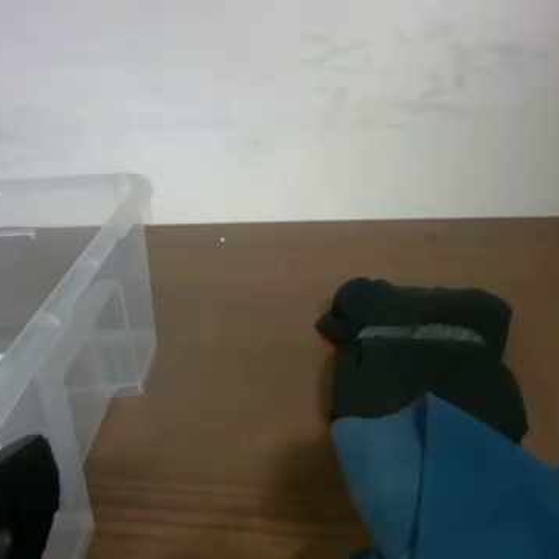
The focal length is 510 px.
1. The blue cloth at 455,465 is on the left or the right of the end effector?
right
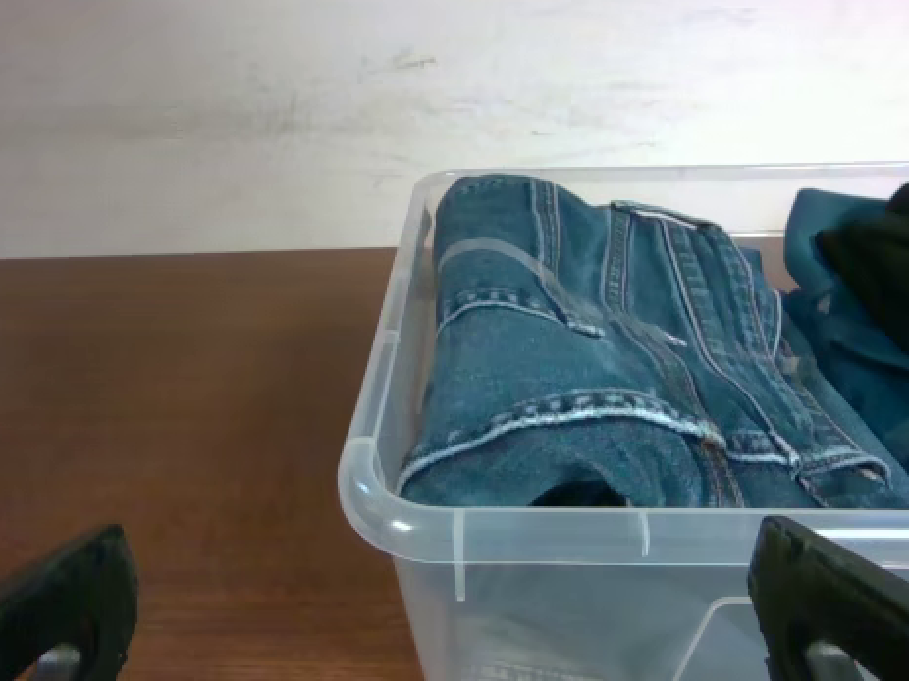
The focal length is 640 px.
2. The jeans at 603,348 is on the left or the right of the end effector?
right
